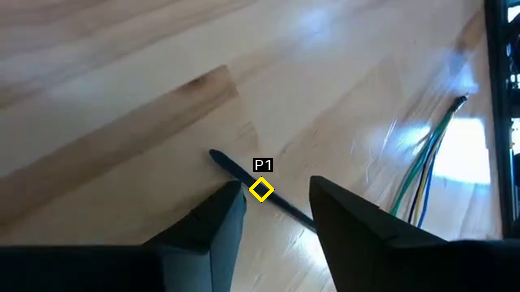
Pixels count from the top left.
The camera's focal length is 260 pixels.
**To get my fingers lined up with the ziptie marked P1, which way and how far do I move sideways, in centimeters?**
1.0 cm to the left

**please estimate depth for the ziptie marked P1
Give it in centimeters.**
10.4 cm

